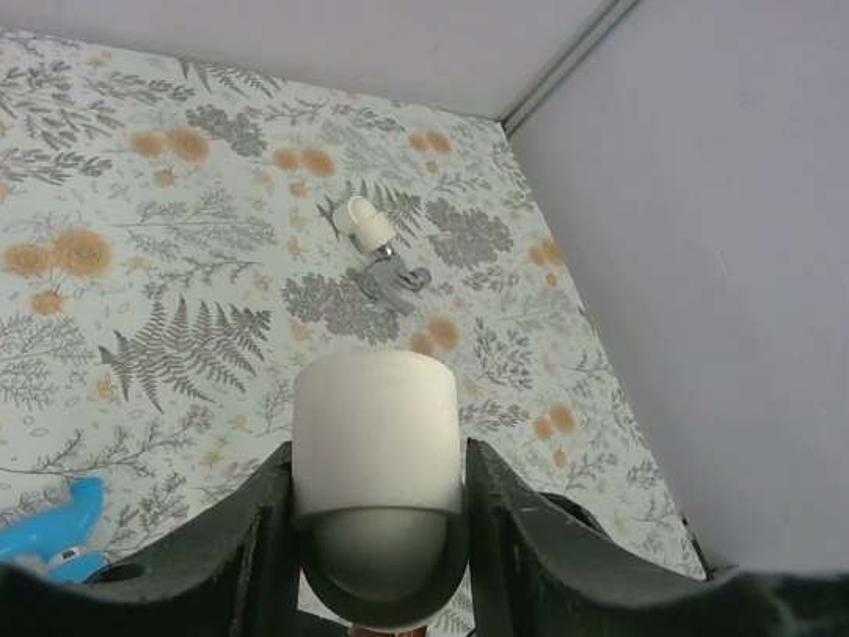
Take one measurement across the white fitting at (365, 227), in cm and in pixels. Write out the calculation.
Real span ~ 6.1 cm
Endpoints: (342, 204), (383, 245)
Apparent span = sqrt((383 - 342)**2 + (245 - 204)**2) = 58 px
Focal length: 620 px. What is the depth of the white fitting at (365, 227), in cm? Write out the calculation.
Distance = focal length * real span / apparent span = 620 * 6.1 / 58 = 65.2 cm
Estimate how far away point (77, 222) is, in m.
0.51
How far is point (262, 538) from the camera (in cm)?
9.8
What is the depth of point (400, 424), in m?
0.12
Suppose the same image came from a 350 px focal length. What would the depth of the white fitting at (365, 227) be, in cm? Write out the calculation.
Distance = focal length * real span / apparent span = 350 * 6.1 / 58 = 36.8 cm
